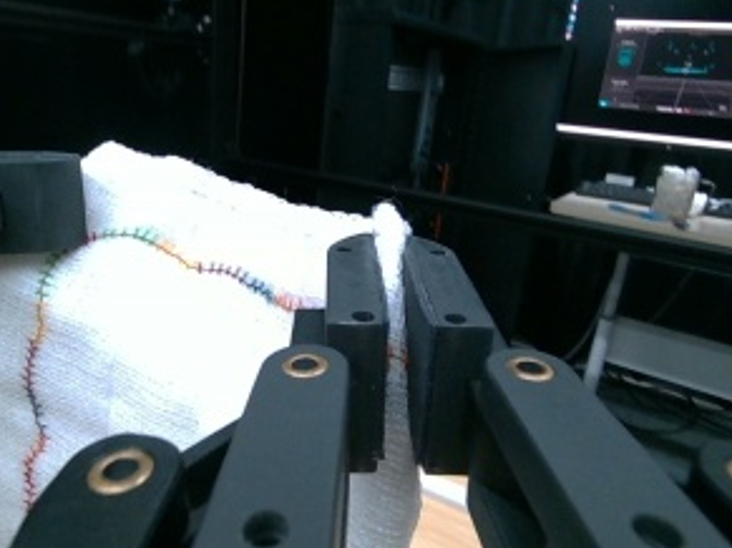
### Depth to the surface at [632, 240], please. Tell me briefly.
About 1.013 meters from the camera.

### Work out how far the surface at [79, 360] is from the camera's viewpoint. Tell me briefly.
It's roughly 0.132 meters from the lens.

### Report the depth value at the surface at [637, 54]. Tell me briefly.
Maybe 1.421 meters.

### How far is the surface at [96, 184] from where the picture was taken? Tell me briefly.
The camera is 0.143 meters from the surface at [96, 184].

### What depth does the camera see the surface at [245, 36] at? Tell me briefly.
About 1.418 meters.

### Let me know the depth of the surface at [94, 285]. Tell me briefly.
The depth is 0.135 meters.

